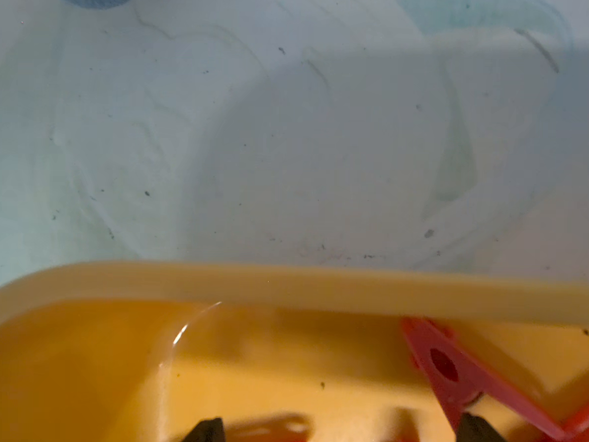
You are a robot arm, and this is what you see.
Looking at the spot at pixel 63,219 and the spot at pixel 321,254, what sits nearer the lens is the spot at pixel 321,254.
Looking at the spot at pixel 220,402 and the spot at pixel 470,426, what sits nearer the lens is the spot at pixel 470,426.
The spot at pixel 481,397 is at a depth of 10 cm.
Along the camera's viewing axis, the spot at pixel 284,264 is 12 cm out.
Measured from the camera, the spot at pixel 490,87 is 10 cm away.
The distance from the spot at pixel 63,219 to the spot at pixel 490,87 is 16 cm.
